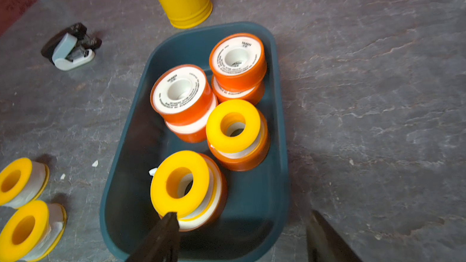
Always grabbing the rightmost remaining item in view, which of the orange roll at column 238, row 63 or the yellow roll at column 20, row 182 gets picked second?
the yellow roll
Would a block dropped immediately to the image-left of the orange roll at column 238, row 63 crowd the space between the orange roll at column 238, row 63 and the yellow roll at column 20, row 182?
yes
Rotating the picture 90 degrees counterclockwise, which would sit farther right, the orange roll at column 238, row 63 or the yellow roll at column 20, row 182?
the yellow roll
